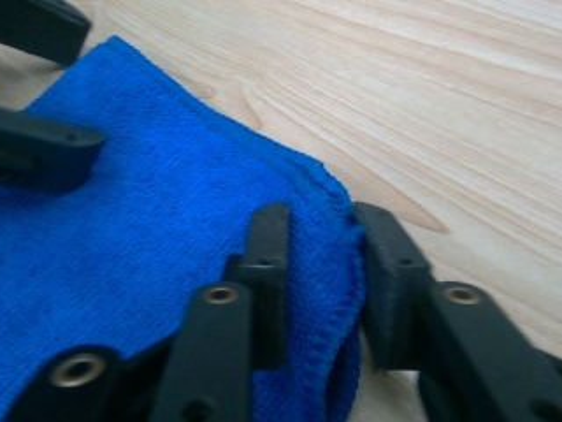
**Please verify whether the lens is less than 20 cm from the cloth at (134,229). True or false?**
True

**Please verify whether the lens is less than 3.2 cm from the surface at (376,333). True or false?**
False

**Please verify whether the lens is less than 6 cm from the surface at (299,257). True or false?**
False

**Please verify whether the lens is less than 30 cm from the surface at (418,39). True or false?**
True

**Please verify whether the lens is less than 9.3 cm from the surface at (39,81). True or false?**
False

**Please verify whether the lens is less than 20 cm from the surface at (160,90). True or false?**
True

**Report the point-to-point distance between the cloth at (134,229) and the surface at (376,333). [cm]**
6.7 cm

